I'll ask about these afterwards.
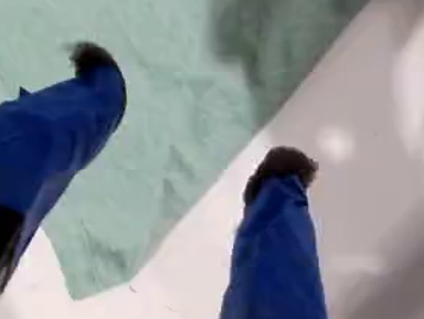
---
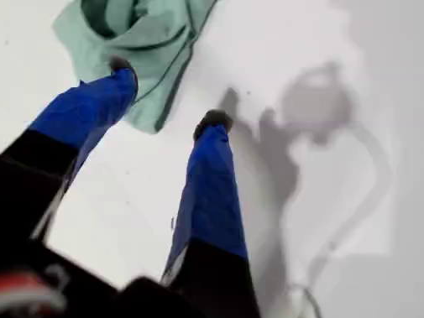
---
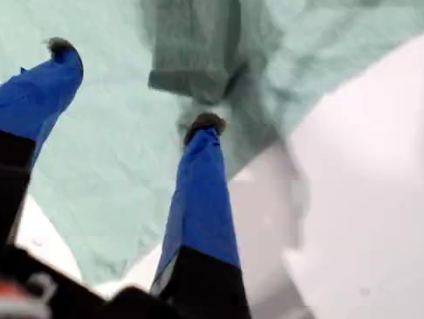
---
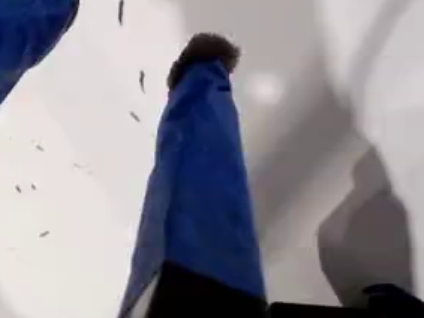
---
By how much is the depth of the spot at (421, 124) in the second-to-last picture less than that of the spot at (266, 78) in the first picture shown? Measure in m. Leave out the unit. 0.056
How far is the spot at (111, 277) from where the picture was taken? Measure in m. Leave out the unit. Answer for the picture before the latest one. 0.335
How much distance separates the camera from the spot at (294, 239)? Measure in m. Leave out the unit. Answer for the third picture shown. 0.277
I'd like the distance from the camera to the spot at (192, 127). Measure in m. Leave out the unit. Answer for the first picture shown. 0.293
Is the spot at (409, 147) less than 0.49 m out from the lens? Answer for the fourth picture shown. Yes.
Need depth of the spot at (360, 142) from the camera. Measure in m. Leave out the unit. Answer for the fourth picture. 0.274
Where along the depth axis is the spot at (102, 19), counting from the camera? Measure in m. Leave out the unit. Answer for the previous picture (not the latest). 0.226
